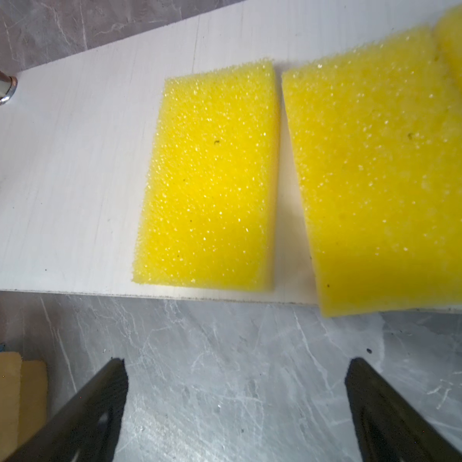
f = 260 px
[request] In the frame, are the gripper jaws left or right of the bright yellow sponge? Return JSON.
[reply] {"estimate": "left"}
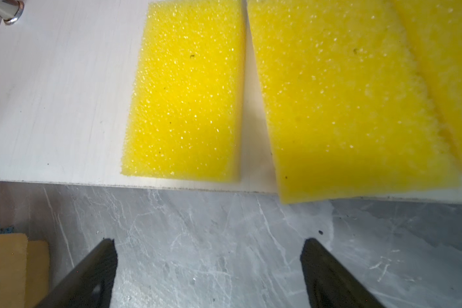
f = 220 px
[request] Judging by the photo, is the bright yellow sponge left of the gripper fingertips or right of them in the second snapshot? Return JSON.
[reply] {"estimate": "right"}
